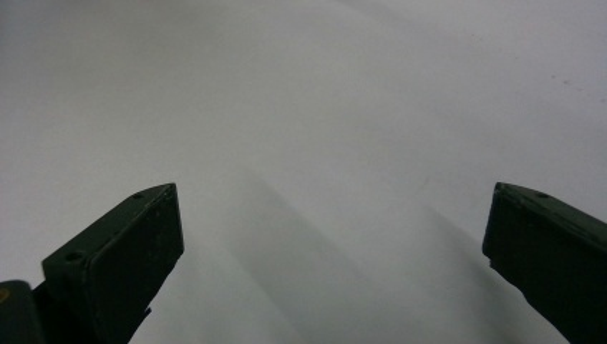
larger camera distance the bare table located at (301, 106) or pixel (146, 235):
the bare table located at (301, 106)
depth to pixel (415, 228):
115 mm
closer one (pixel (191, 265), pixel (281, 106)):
pixel (191, 265)
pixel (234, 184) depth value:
132 mm
